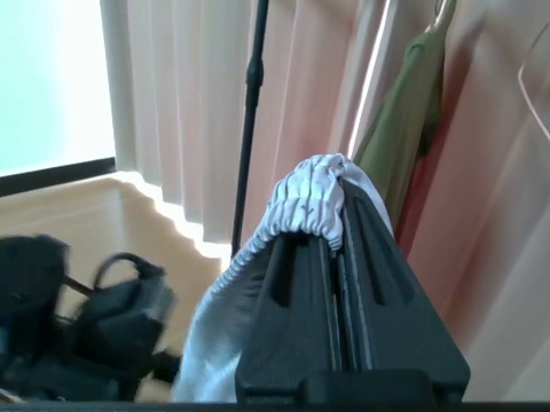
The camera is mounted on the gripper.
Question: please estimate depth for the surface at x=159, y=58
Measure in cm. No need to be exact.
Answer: 109 cm

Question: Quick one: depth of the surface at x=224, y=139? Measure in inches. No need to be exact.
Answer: 39 in

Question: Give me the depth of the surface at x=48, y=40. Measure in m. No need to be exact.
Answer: 1.38 m

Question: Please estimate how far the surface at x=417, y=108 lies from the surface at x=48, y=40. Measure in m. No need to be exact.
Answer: 1.42 m

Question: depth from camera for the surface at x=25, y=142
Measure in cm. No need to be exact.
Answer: 153 cm

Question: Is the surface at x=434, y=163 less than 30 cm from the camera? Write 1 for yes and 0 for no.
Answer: 0

